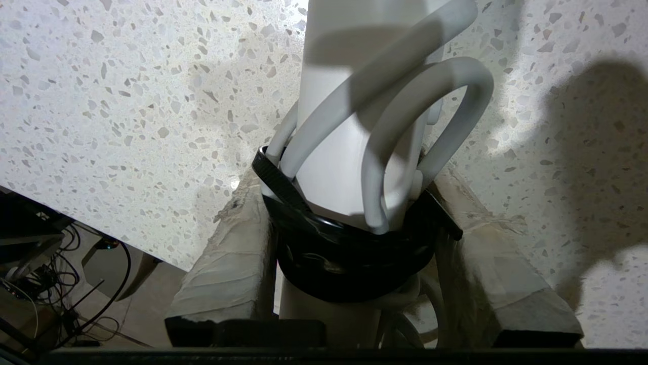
- pixel (34, 111) z distance from camera: 134 millimeters
- distance camera to pixel (146, 245): 157 millimeters
- camera range to pixel (192, 195): 141 millimeters
- depth reading for pixel (30, 152): 143 millimeters
- pixel (167, 63) z distance from camera: 119 millimeters
